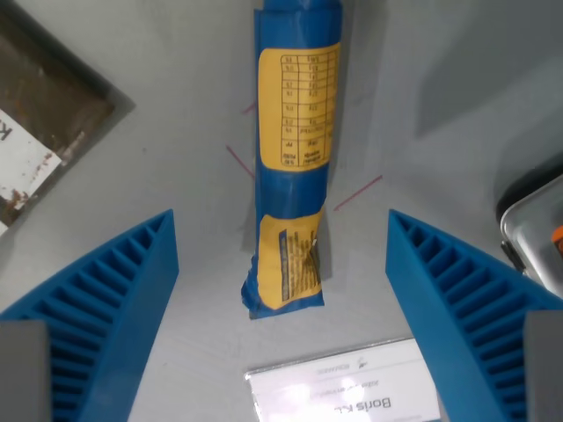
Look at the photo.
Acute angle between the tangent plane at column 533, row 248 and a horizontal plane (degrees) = 8
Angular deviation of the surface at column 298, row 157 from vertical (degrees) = 86
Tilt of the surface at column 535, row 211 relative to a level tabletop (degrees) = 18
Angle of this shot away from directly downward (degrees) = 22
